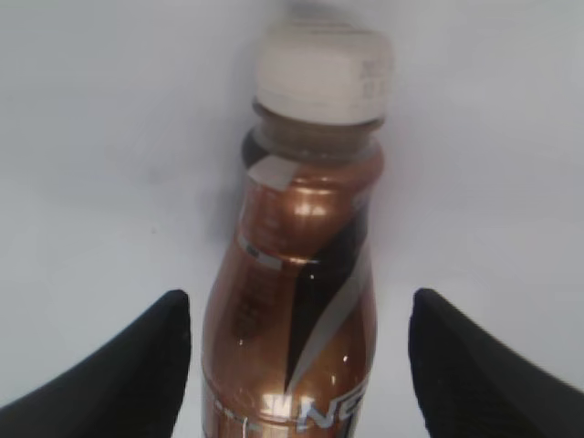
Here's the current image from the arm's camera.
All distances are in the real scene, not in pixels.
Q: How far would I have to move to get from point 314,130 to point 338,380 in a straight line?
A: 0.072 metres
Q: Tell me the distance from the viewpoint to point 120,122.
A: 0.148 metres
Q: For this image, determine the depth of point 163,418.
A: 0.098 metres
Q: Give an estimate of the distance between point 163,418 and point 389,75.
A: 0.109 metres
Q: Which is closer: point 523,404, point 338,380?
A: point 523,404
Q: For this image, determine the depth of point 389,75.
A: 0.135 metres
